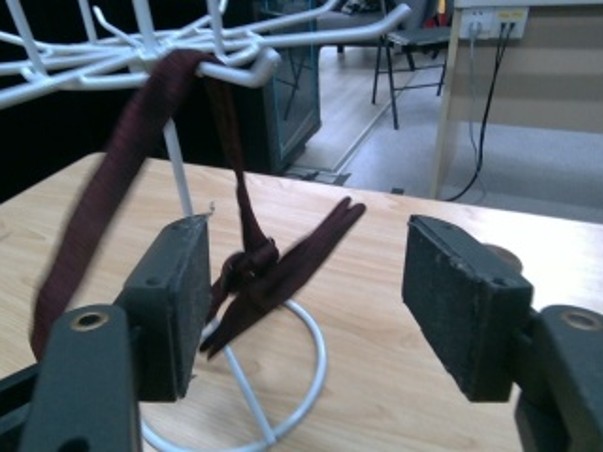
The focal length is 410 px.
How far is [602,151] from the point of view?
1.902m

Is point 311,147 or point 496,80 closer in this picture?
point 496,80

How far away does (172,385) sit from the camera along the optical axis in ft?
0.232

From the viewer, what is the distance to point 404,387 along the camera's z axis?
0.259 m

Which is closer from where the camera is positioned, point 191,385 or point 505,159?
point 191,385

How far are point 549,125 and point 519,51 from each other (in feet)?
0.835

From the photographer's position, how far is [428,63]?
2.978 m

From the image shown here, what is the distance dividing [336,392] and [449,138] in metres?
1.485

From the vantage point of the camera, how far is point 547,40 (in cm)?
119.7

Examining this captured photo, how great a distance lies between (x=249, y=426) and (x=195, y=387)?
4.8 cm

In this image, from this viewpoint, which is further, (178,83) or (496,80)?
(496,80)

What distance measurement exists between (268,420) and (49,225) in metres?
0.349

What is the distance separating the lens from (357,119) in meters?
2.408

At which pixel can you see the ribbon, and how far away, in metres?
(134, 140), 0.121 metres

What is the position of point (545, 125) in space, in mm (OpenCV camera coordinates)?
(764, -317, 1328)

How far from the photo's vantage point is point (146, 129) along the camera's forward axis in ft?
0.398

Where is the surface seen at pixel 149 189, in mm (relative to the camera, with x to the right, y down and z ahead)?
(-187, -45, 493)

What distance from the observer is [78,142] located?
108.8 cm
